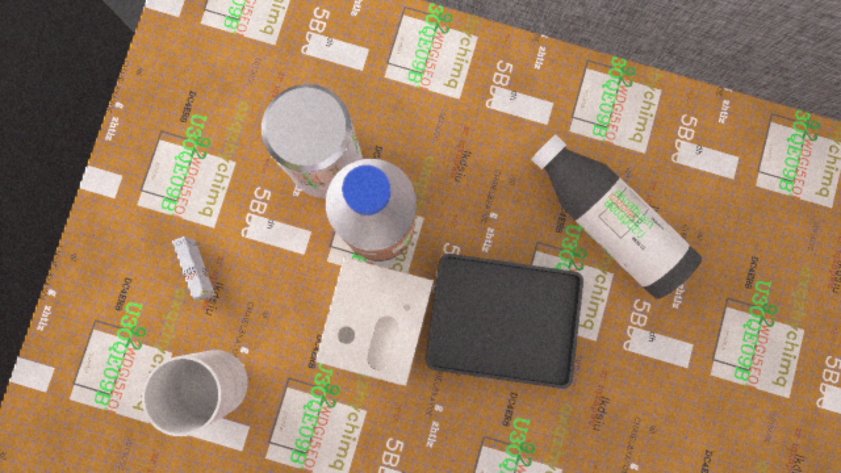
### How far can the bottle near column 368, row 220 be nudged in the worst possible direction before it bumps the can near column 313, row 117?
1.0 cm

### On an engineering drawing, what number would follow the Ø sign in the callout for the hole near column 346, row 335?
1.4 cm

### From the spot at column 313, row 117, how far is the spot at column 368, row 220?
9.9 cm

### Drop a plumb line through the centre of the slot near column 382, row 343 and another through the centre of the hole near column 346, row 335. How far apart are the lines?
2.9 cm

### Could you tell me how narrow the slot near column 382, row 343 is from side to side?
1.8 cm

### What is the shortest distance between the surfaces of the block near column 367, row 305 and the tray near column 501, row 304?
0.5 cm

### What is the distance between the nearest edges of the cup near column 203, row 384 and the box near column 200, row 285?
4.5 cm

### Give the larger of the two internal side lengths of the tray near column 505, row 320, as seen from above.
12.2 cm

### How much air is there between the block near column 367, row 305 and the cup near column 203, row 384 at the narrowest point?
7.1 cm

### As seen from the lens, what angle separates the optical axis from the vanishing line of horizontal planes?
84 deg

